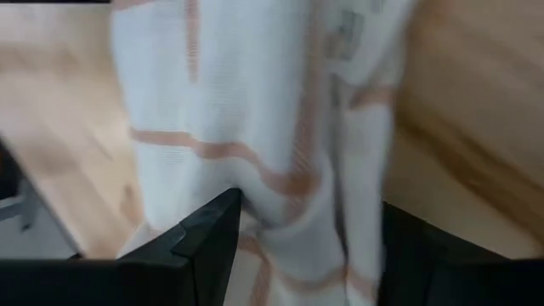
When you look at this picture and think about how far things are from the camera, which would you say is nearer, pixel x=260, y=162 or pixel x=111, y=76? Pixel x=260, y=162.
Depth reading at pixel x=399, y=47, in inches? 3.4 inches.
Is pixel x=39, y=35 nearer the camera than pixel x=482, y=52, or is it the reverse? Pixel x=482, y=52.
